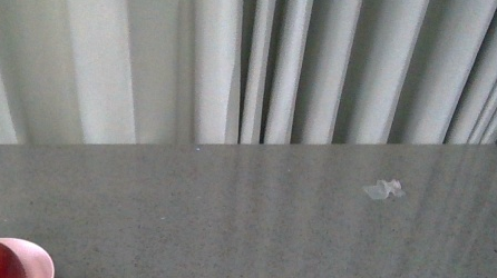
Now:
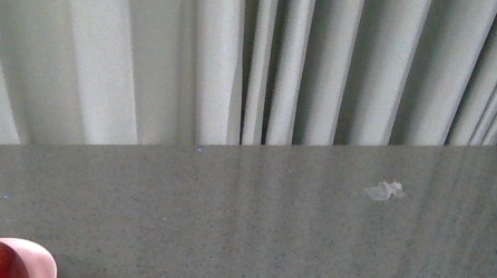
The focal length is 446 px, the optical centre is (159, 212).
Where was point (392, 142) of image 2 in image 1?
[391, 141]
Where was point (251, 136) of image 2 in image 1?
[249, 135]
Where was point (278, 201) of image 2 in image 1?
[276, 200]
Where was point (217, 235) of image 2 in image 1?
[216, 234]
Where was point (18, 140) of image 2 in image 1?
[16, 140]
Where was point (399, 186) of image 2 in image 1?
[398, 184]
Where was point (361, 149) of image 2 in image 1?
[360, 148]
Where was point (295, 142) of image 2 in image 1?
[294, 141]
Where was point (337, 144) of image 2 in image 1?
[335, 142]
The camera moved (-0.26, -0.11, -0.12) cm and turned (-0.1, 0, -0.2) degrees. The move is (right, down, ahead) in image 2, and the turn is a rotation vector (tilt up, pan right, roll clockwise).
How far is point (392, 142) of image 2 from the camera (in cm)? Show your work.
Same point in image 1: (391, 141)
Lens distortion: small
Corrected for the turn = (391, 141) rotated by (0.1, 0, 0.2) degrees = (391, 141)
Disparity in x = 391 - 392 = -1 px, too small to triangulate
Depth: about 72.4 cm
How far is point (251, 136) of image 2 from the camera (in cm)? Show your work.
Same point in image 1: (249, 135)
Lens distortion: small
Corrected for the turn = (249, 135) rotated by (0.1, 0, 0.2) degrees = (249, 135)
Disparity in x = 249 - 251 = -2 px, too small to triangulate
Depth: about 70.3 cm
